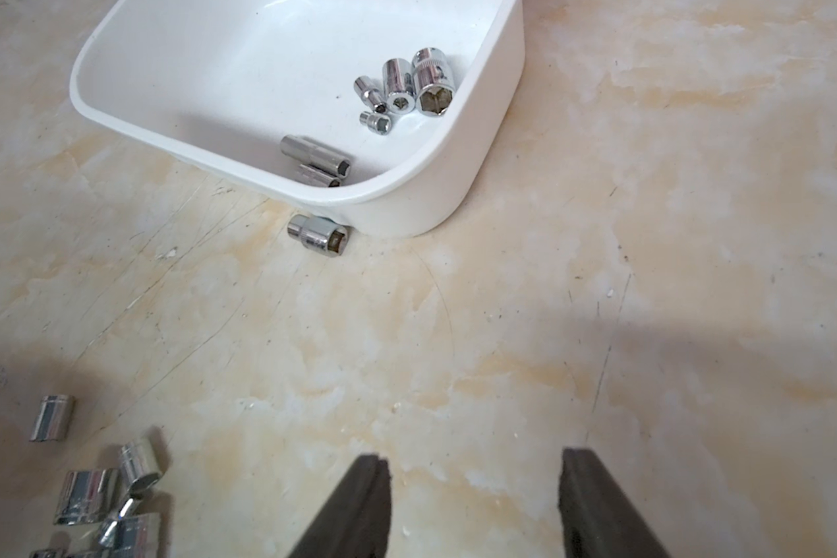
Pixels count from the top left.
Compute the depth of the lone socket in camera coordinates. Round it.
roughly 23cm
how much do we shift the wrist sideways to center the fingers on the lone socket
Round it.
left: 8cm
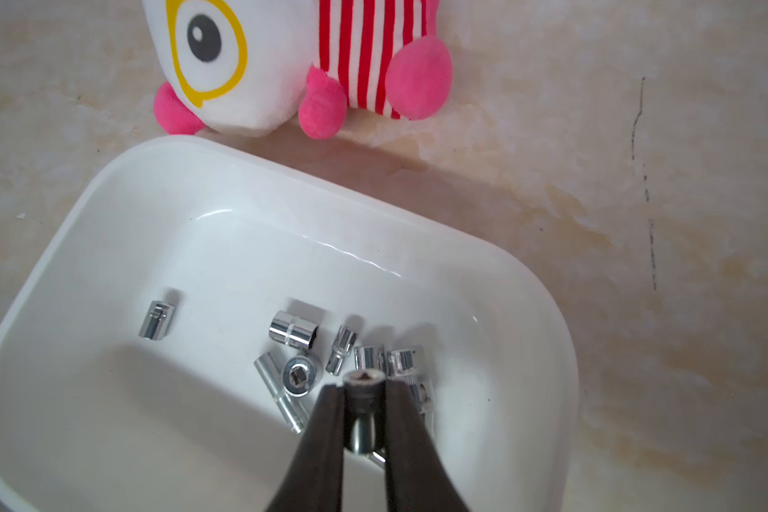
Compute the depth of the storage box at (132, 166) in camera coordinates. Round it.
roughly 17cm
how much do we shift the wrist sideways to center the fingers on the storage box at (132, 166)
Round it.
left: 13cm
